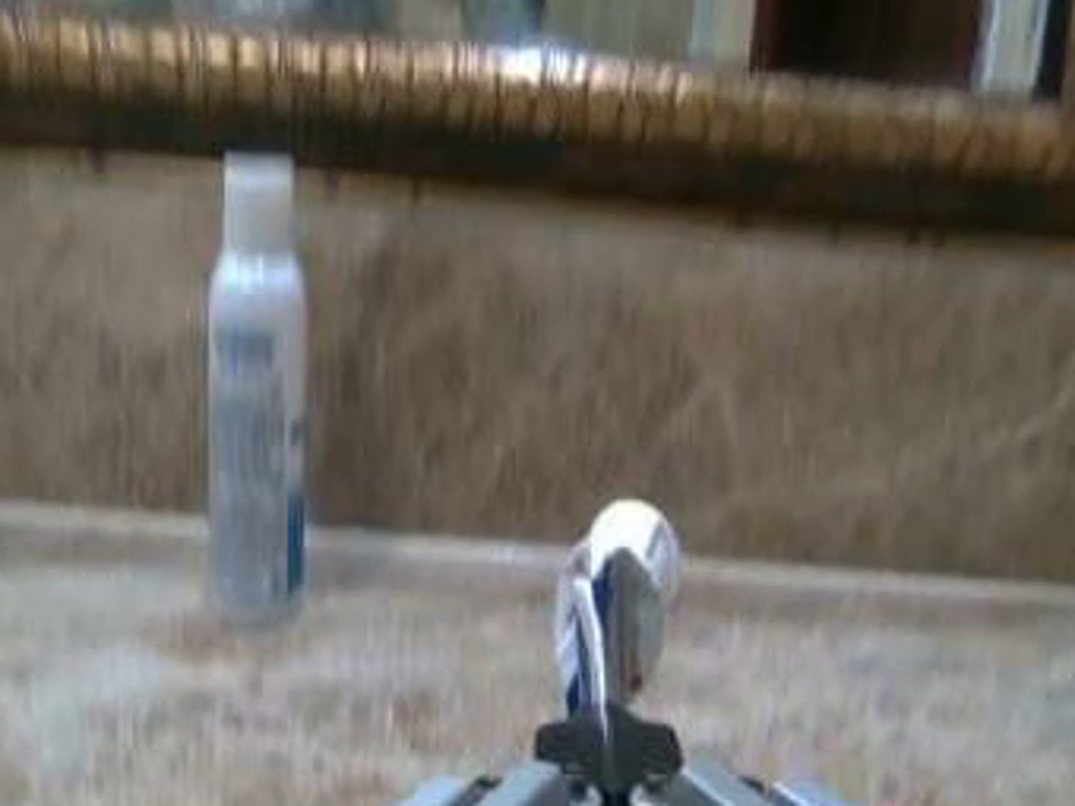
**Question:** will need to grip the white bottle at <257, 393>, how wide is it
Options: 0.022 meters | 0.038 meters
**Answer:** 0.038 meters

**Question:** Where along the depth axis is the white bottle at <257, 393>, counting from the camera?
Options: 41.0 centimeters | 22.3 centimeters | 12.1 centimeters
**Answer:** 41.0 centimeters

